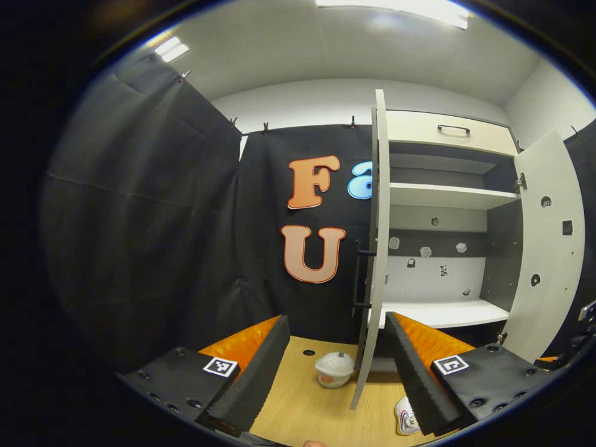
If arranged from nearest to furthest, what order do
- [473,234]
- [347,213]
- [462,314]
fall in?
[462,314] → [473,234] → [347,213]

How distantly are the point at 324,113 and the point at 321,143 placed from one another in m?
0.43

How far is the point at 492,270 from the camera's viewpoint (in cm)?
45.6

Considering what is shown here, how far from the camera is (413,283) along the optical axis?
651mm

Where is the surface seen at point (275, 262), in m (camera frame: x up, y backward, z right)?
(-0.228, -1.018, -0.120)

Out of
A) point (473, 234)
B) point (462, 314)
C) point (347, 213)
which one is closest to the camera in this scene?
point (462, 314)

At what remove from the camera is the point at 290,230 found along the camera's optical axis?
0.99m

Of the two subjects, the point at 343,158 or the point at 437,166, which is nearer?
the point at 437,166

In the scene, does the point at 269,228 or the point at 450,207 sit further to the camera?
the point at 269,228

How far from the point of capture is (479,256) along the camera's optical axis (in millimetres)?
548

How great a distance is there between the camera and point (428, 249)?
2.105 ft

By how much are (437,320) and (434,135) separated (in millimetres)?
656

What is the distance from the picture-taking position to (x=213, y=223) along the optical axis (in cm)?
91.9

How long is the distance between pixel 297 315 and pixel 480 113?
2.23 metres

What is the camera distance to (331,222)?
92.7 cm

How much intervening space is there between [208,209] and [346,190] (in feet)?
2.21

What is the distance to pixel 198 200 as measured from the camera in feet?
2.71

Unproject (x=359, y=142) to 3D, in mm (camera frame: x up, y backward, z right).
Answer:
(494, -938, 311)

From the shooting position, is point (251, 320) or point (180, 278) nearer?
point (180, 278)

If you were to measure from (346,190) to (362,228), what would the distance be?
0.715 feet

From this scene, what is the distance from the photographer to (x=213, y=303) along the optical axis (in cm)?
82.6

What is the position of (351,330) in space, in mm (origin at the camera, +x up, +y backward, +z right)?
(-622, -847, 244)

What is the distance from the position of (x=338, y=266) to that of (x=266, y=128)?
3.494ft
